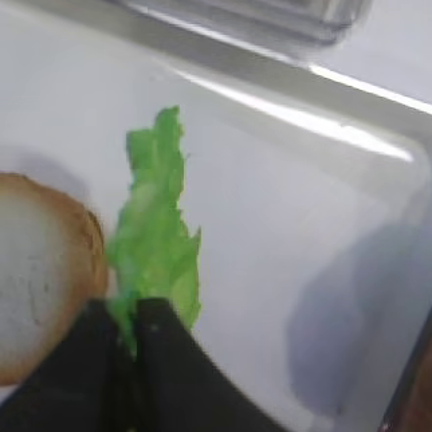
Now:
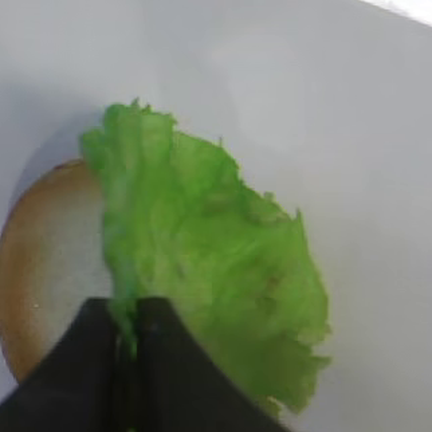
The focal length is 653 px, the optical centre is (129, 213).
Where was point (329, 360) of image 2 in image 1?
hidden
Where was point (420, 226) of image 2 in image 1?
[190, 221]
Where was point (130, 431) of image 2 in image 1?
on the gripper
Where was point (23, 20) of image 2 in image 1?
out of view
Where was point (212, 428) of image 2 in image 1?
on the gripper
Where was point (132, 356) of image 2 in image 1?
on the gripper
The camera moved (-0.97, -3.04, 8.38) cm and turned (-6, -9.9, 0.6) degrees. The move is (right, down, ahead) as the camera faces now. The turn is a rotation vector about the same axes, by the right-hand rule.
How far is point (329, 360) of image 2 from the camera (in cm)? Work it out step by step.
Match in image 1: hidden, so can't triangulate
Depth by eye ≈ 19.5 cm
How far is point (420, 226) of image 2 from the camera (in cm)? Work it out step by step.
Match in image 1: (190, 221)
Lens distortion: small
Corrected for the turn = (190, 221) rotated by (6, 9.9, -0.6) degrees = (307, 150)
Shift in x = 307 − 420 = -113 px
Pixels from centre = 307 − 129 = 178 px
Depth = (focal length × move right − pixels from centre × move ahead) / shift = (653 × (-0.97) − 178 × 8.38) / (-113) = (-633.41 − 1491.64) / (-113) = -2125.05 / (-113) = 18.8 cm
